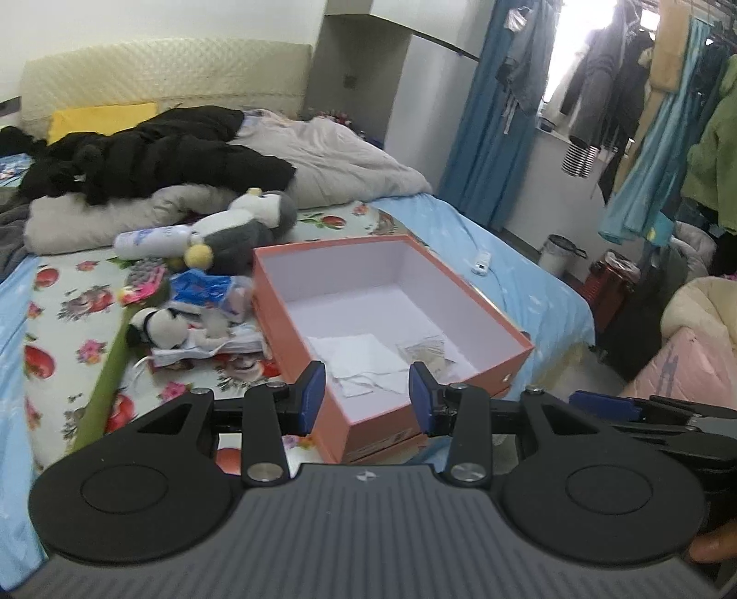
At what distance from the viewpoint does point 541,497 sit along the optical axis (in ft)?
0.16

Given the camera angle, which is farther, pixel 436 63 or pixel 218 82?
pixel 436 63

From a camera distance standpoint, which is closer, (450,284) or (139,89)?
(450,284)

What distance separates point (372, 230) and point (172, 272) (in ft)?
1.76

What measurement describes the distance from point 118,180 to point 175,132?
0.26 meters

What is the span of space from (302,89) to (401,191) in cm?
137.2

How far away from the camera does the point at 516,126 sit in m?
2.12

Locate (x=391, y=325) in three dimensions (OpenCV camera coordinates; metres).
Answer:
(0.043, 0.065, 0.633)

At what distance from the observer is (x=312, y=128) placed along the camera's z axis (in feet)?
4.56

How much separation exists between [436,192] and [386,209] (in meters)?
1.91

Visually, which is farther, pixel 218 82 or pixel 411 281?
pixel 218 82

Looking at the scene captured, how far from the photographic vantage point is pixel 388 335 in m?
0.61

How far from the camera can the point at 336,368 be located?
0.51 metres

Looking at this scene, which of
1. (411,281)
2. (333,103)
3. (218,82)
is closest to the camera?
(411,281)

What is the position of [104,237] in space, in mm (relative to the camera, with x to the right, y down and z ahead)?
(-605, -119, 616)

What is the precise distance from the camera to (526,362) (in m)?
0.63

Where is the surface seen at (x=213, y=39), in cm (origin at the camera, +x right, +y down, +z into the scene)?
(-88.8, -144.1, 145.1)

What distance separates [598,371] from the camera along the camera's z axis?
5.081ft

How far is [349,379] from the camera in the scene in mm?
500

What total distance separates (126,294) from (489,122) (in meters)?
2.63

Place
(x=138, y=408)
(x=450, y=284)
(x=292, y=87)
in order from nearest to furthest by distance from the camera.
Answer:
1. (x=138, y=408)
2. (x=450, y=284)
3. (x=292, y=87)

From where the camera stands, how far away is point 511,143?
2.22 metres

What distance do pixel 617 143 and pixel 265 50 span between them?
1996 millimetres
